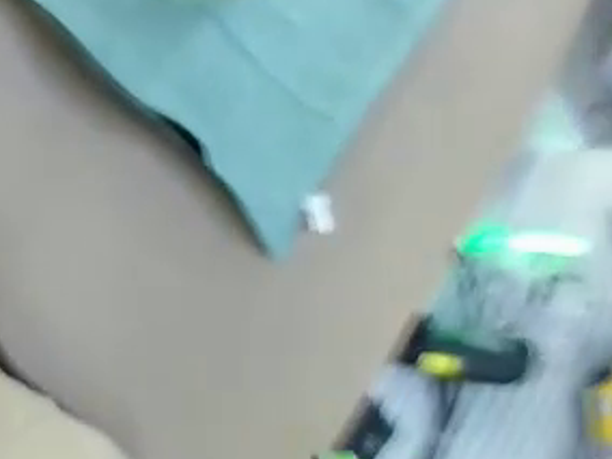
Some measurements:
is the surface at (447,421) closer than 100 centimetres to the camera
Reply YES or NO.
YES

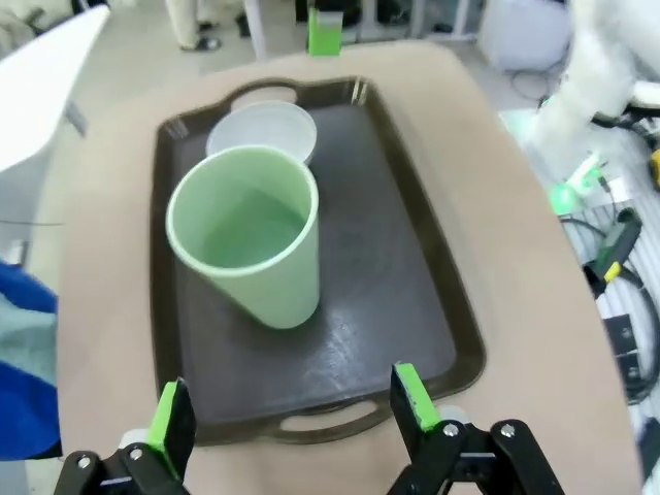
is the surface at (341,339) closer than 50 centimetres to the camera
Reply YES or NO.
YES

